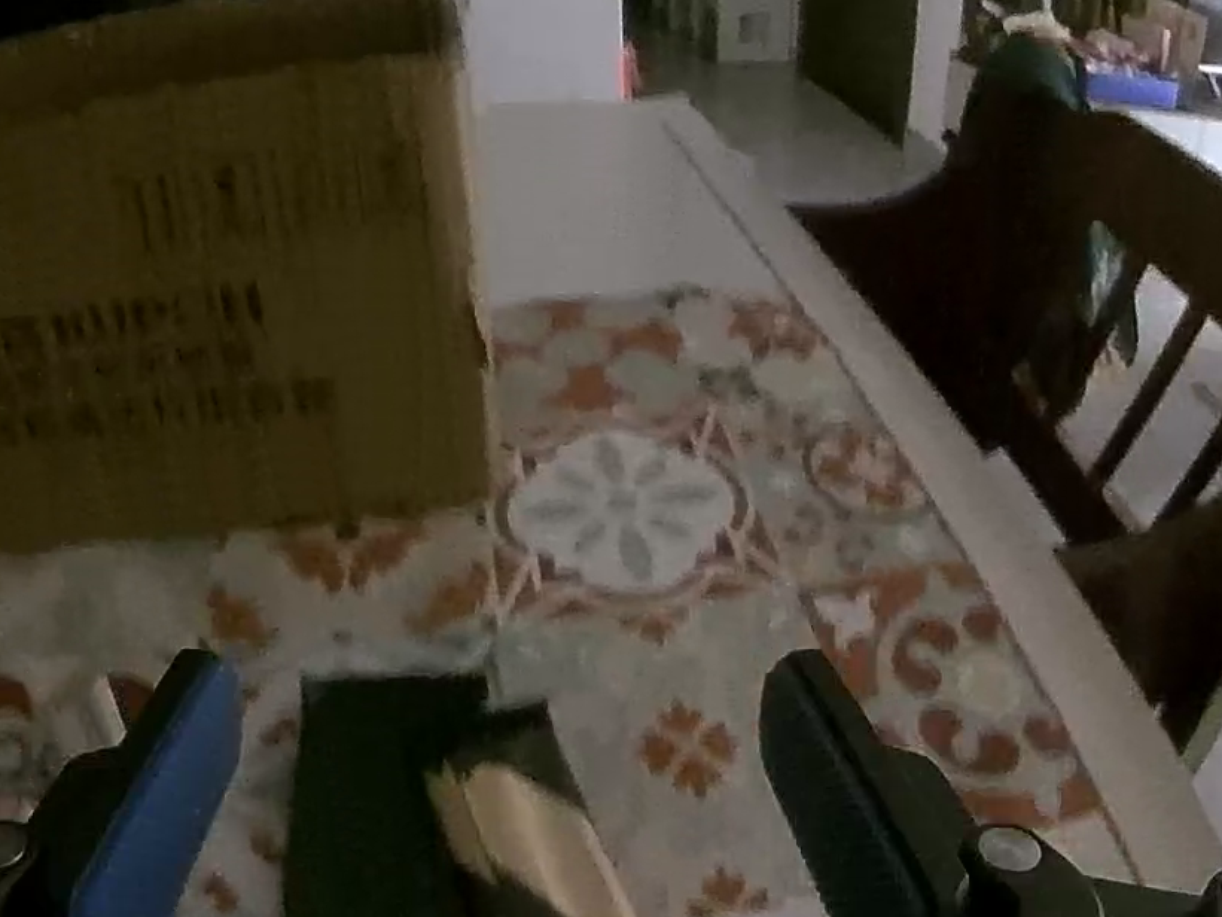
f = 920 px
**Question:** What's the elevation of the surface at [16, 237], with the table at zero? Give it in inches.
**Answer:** 4.7 in.

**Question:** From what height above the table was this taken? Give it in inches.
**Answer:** 8.1 in.

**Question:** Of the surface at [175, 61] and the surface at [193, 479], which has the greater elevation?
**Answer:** The surface at [175, 61].

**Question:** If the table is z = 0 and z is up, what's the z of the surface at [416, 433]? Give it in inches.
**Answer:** 1.4 in.

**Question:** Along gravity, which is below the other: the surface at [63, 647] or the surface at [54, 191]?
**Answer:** The surface at [63, 647].

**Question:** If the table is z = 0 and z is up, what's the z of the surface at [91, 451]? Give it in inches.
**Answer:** 1.7 in.

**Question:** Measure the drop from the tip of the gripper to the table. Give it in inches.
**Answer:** 3.9 in.

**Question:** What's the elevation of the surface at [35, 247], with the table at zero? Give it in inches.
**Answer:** 4.6 in.

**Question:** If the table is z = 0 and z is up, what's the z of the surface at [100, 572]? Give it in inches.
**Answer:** 0.0 in.

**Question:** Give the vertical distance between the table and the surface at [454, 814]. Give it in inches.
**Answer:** 0.6 in.

